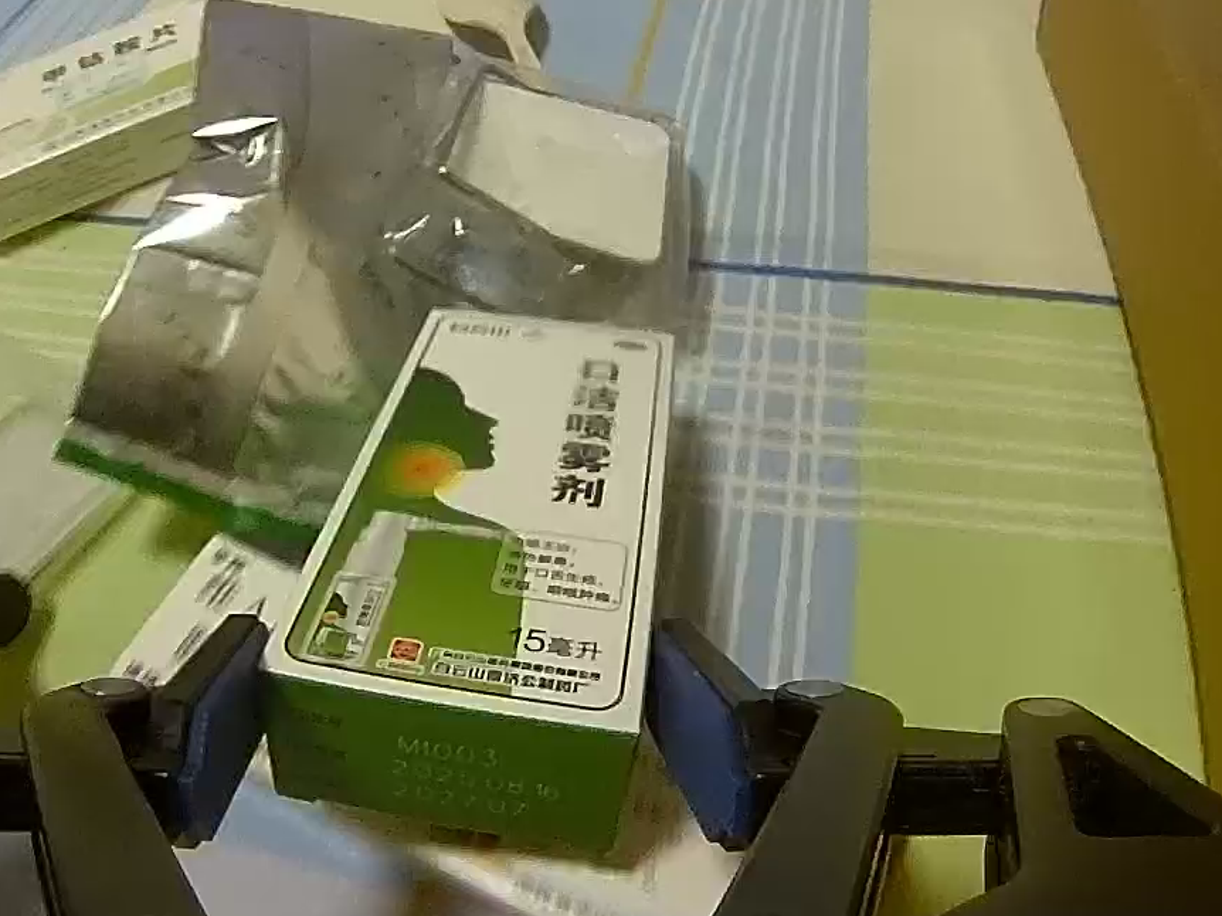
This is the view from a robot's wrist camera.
The estimated width of the cardboard container at pixel [457, 669] is 0.05 metres.
The distance from the camera to the cardboard container at pixel [457, 669] is 0.13 metres.
